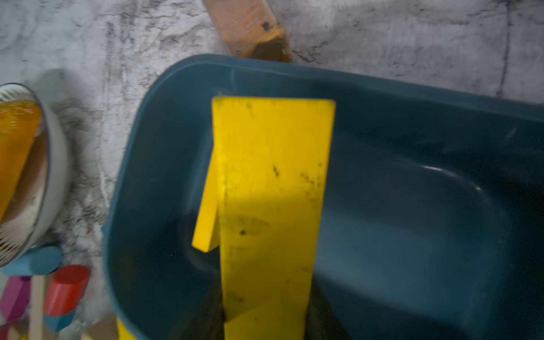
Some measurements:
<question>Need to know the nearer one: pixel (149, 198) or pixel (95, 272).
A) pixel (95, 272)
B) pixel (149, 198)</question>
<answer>B) pixel (149, 198)</answer>
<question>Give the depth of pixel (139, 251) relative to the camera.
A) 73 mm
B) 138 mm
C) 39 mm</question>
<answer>B) 138 mm</answer>
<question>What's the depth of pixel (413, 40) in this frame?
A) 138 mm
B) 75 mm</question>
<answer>A) 138 mm</answer>
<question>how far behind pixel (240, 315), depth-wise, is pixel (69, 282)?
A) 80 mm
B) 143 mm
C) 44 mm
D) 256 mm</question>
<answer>B) 143 mm</answer>
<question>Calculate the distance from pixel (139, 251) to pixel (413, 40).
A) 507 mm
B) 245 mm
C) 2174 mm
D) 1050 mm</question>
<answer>B) 245 mm</answer>
